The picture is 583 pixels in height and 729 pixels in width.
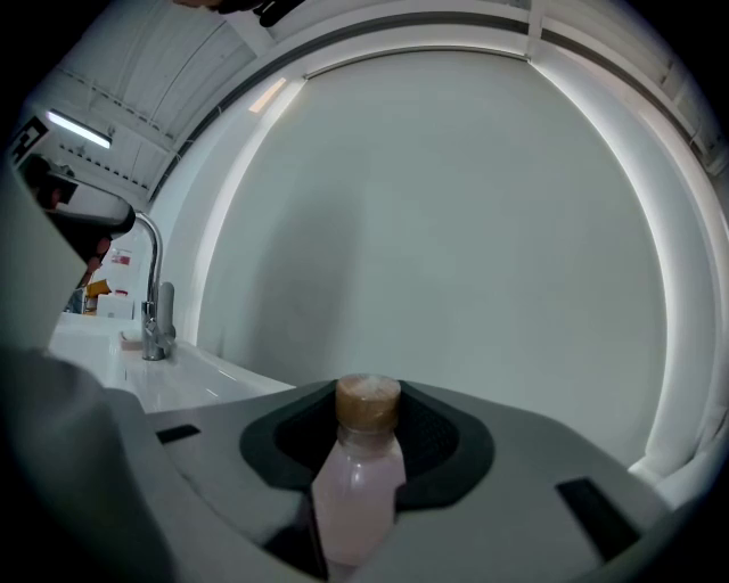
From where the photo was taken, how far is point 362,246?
338 millimetres

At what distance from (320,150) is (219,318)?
62.1cm

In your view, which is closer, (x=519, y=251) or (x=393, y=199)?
(x=519, y=251)

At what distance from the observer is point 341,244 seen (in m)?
0.35

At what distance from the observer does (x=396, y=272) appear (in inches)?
12.12

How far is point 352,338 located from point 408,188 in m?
0.34

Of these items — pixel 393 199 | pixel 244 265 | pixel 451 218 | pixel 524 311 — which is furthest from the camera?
pixel 244 265

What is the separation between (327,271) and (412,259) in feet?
0.56

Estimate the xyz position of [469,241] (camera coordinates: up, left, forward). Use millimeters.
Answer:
(91, -192, 282)

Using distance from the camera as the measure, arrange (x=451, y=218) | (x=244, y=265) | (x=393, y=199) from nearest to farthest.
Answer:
(x=451, y=218)
(x=393, y=199)
(x=244, y=265)

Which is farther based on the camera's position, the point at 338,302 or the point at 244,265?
the point at 244,265

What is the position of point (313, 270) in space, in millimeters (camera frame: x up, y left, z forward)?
(45, 111, 359)

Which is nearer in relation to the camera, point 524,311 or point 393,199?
point 524,311

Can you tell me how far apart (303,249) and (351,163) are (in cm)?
27.2

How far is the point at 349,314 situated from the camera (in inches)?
12.48

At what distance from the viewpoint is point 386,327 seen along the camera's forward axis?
293mm

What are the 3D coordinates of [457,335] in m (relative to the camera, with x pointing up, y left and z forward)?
(-0.071, -0.149, 0.256)

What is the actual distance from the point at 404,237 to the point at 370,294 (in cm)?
12.8

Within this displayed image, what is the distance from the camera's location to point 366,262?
0.33 metres

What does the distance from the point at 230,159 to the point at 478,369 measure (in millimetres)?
1090

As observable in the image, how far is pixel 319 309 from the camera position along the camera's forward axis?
0.34 metres

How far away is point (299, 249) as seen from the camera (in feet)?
1.26

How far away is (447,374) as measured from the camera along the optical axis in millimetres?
248
